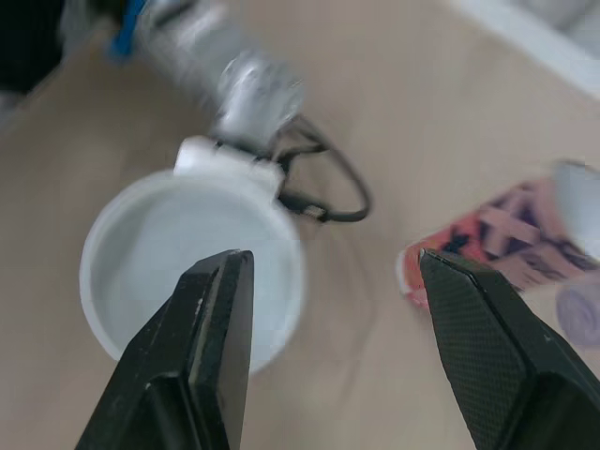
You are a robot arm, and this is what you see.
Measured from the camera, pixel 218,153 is 16.5 centimeters away.
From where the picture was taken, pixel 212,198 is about 12.3 centimeters away.
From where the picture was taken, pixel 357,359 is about 27.8 centimeters away.
